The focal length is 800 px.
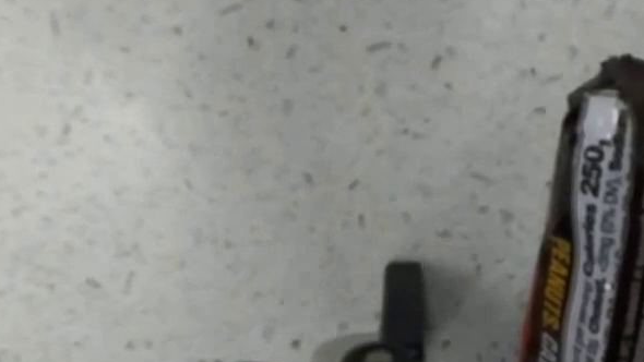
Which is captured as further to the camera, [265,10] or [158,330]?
[158,330]

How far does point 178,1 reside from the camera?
151 millimetres

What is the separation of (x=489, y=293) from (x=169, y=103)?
75mm

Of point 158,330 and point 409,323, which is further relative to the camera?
point 158,330

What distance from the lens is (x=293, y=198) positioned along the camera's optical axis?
0.528ft

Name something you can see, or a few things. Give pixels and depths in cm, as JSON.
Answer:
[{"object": "dark brown wrapped candy bar", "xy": [635, 293], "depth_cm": 13.3}]

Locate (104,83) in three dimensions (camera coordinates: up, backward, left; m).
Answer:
(0.018, -0.156, 0.040)

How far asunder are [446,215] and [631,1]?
54 millimetres

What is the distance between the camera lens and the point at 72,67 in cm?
15.5

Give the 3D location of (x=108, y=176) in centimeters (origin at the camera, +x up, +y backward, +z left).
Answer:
(0.1, -16.1, 4.1)

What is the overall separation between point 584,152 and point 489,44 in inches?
1.17

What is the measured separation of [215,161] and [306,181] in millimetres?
18

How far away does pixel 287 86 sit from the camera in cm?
15.4

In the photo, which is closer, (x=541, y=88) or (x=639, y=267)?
(x=639, y=267)

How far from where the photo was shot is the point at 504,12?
0.15m

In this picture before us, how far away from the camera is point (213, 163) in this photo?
16.0 centimetres

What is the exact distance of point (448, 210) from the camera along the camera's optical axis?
0.16 meters

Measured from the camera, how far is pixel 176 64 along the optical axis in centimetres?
15.4
